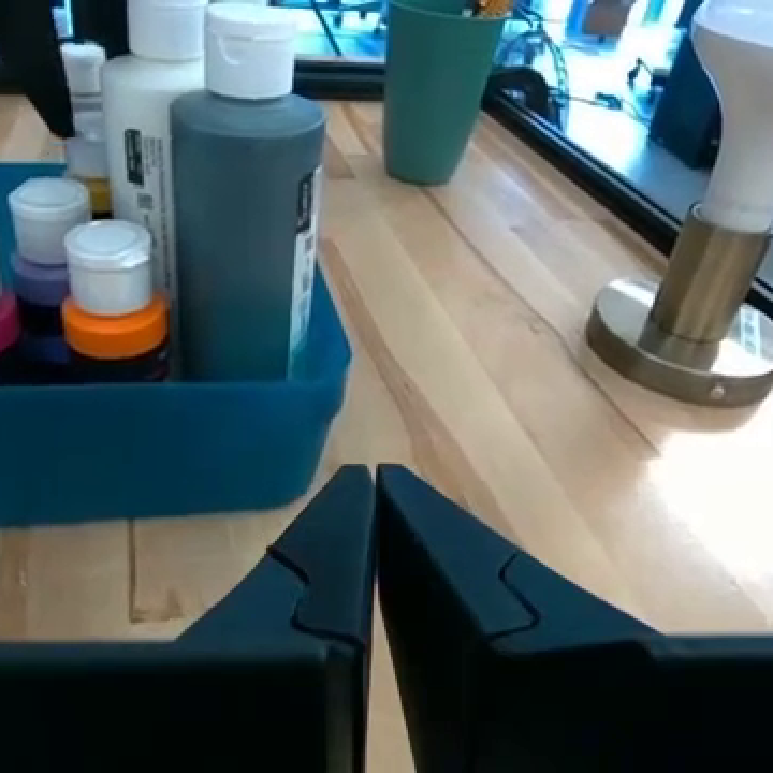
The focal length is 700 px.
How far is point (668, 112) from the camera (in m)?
3.54
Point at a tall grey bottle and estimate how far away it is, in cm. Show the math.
Pixel: (245, 127)
Endpoints: (174, 192), (318, 192)
Span in pixels = 318 − 174 = 144 px
Real span ≈ 4.6 cm
Distance = focal length × real span / span in pixels = 700 × 4.6 / 144 = 22.4 cm
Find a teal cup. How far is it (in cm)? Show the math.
Pixel: (441, 41)
Endpoints: (385, 88), (482, 95)
Span in pixels = √((482 − 385)² + (95 − 88)²) = 97 px
Real span ≈ 7.0 cm
Distance = focal length × real span / span in pixels = 700 × 7.0 / 97 = 50.5 cm
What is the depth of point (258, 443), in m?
0.24
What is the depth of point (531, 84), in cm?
73.1
